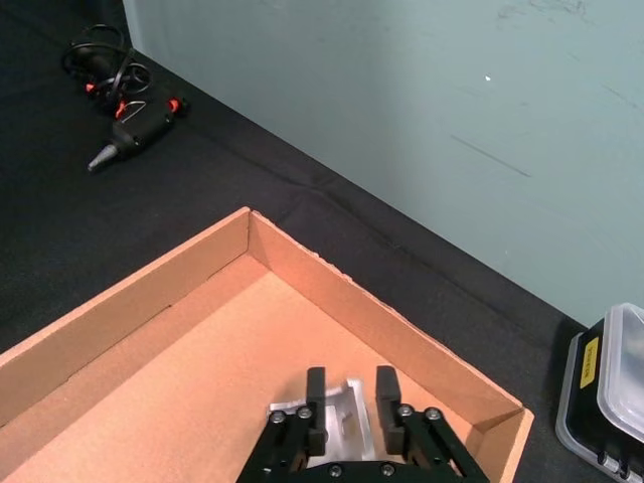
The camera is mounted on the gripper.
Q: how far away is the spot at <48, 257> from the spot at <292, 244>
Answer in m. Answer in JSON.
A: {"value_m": 0.156}
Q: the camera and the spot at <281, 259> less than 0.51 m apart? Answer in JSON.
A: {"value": true}
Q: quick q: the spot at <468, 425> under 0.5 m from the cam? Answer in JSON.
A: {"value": true}
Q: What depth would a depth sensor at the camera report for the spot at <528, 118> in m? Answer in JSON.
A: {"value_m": 0.490}
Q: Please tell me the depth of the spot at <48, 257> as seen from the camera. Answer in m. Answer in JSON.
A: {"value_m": 0.250}
